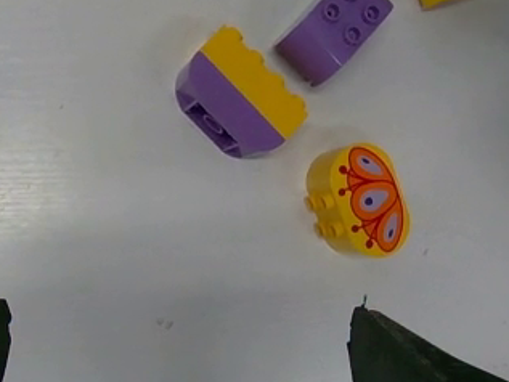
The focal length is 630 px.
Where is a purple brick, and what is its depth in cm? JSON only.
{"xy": [341, 21], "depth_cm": 32.2}
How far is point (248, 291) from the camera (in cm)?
35.4
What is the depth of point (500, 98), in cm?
39.1
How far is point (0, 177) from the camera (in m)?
0.319
